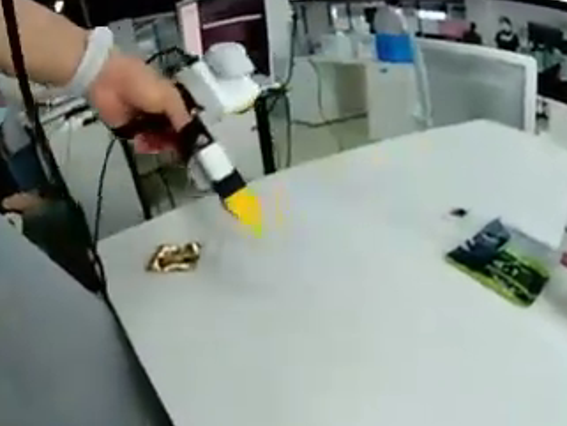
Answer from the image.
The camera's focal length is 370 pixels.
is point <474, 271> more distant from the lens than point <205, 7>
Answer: No
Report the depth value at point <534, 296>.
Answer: 32.2 cm
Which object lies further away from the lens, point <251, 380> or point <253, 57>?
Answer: Point <253, 57>
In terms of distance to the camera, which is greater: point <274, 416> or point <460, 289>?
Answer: Point <460, 289>
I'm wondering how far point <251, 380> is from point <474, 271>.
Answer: 26.3 cm
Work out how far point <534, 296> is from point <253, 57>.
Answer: 68.2 cm
